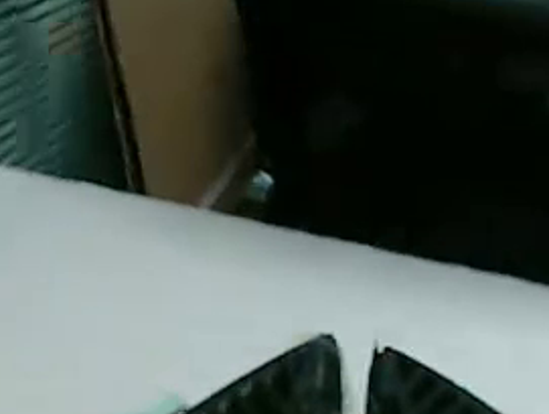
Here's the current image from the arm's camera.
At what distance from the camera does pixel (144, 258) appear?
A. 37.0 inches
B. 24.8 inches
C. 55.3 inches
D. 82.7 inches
B

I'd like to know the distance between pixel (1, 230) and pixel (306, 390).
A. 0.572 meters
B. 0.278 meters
A

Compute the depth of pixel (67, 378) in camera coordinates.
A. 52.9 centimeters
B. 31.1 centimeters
A

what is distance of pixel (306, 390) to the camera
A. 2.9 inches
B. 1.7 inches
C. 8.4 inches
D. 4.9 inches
D

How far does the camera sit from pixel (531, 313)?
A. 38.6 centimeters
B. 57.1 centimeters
B

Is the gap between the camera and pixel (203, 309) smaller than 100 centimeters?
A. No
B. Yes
B

